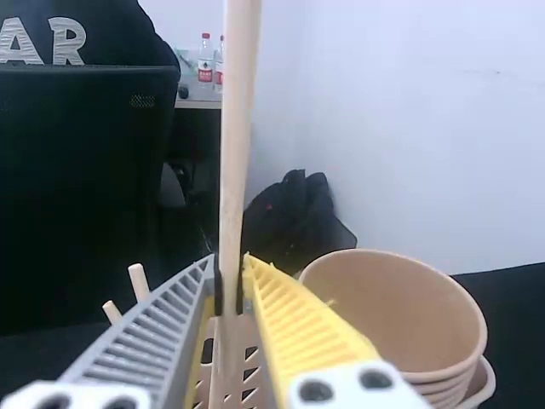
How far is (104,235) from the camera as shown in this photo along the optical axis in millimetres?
615

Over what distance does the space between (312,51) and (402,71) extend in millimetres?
380

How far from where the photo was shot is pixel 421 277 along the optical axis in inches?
7.32

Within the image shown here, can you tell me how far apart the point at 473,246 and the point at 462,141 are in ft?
0.66

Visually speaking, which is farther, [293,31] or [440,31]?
[293,31]

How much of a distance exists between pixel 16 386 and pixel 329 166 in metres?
0.96

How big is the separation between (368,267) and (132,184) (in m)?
0.48

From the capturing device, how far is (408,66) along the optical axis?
2.729 feet

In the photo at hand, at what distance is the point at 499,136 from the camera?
0.67 metres

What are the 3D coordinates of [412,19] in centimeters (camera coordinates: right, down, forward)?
(31.1, -37.4, 80.8)

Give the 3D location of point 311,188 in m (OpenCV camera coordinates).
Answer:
(0.153, -0.033, 1.220)

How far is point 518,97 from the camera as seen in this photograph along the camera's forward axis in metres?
0.63

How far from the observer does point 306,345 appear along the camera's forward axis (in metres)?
0.09

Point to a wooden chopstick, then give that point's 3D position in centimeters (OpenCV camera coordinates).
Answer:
(236, 152), at (-0.8, -1.4, 11.4)

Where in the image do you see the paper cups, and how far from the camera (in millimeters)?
[400, 315], 197 millimeters

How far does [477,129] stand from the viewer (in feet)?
2.31

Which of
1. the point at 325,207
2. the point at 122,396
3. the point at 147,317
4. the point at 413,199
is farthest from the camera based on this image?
the point at 325,207

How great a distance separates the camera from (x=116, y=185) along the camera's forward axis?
0.58 m
